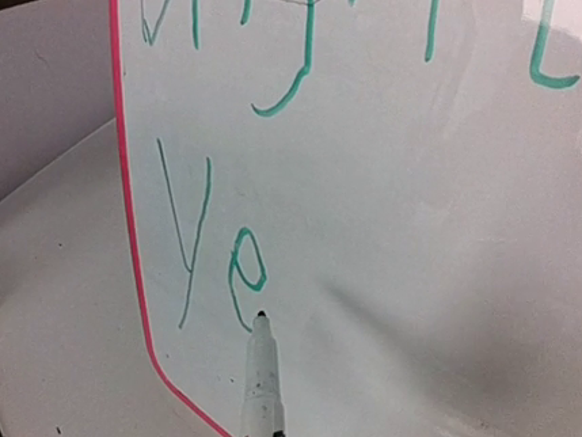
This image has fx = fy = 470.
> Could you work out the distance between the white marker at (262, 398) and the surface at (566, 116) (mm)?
92 millimeters.
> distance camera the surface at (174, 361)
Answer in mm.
253 millimeters.
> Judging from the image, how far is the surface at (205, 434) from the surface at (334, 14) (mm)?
253 millimeters.
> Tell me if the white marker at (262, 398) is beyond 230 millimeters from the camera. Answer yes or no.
No.
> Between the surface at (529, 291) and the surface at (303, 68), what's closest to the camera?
The surface at (529, 291).
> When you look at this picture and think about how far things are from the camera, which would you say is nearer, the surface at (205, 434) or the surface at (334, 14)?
The surface at (334, 14).
